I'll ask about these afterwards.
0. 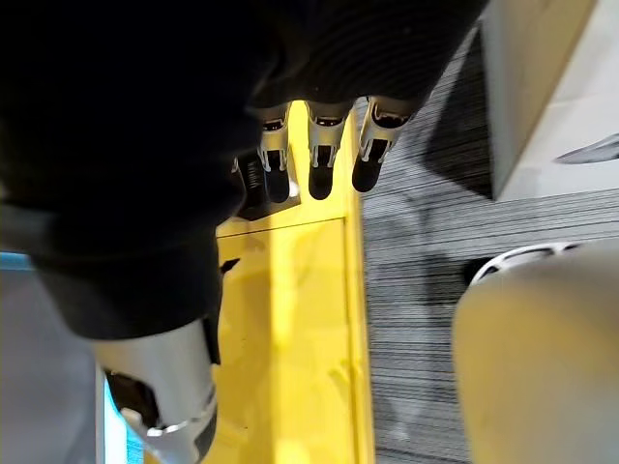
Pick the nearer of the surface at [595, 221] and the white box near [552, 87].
the white box near [552, 87]

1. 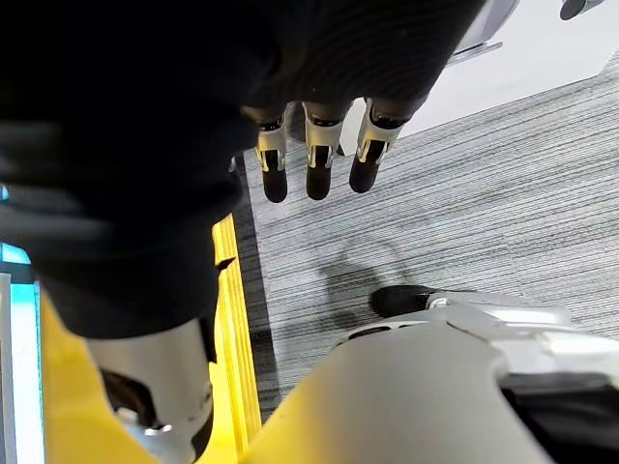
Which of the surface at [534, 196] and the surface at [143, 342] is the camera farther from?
the surface at [534, 196]

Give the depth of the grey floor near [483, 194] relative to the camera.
approximately 0.512 metres

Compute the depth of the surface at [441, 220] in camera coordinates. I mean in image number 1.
approximately 0.532 metres

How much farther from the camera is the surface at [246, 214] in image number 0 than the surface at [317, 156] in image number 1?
0.331 metres

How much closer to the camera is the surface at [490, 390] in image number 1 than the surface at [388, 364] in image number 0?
0.480 metres

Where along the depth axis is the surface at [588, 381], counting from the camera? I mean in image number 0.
approximately 0.073 metres

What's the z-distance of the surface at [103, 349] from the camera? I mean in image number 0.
approximately 0.061 metres

